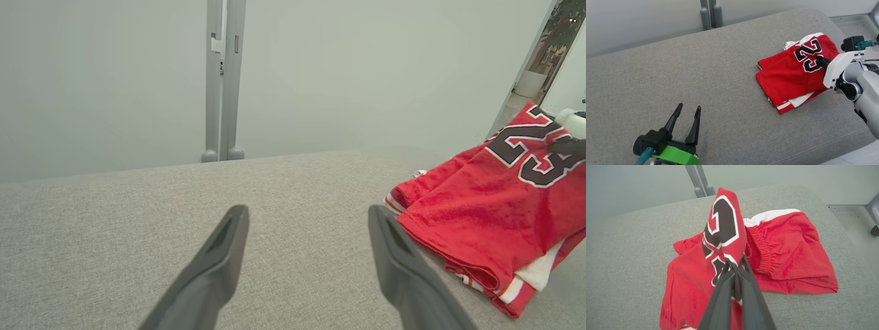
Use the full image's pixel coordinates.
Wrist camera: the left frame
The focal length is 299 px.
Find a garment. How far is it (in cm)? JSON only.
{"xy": [495, 201], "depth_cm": 31.9}
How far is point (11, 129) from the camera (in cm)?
51.2
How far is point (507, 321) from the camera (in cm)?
26.8
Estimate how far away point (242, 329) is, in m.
0.21
